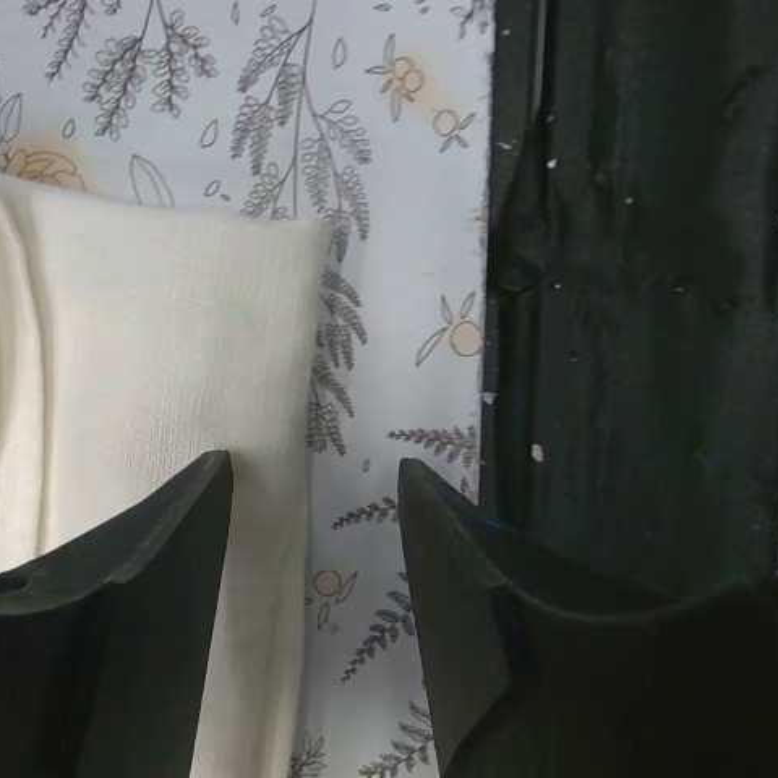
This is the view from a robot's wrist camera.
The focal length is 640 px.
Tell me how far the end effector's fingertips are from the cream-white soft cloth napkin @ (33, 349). Roughly 7.9 cm.
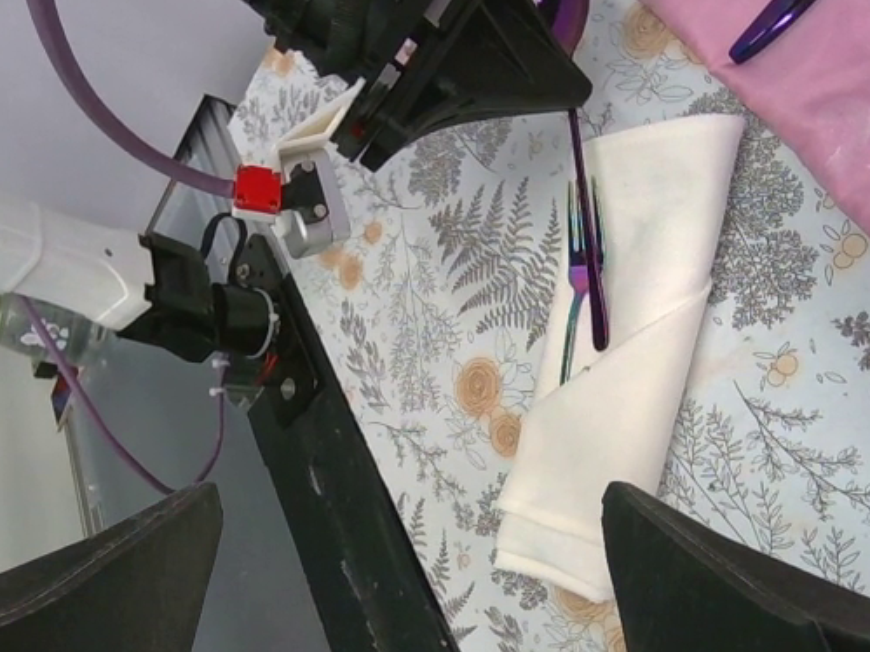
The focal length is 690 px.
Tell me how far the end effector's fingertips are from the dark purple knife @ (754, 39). Roughly 32.7 cm.
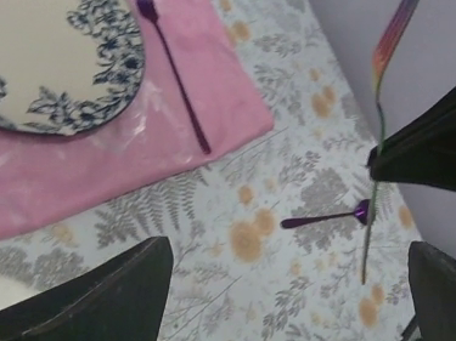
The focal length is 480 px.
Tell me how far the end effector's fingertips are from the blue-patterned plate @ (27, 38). Roughly 36.2 cm.
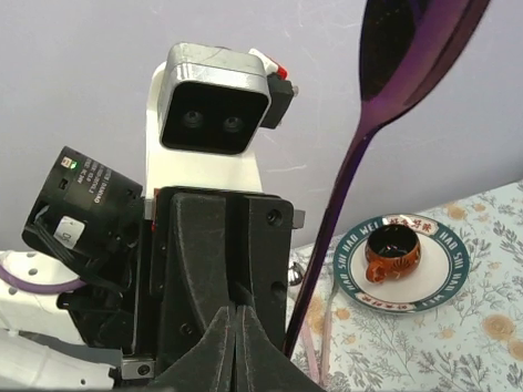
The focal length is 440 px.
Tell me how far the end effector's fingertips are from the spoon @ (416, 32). Roughly 9.7 cm.
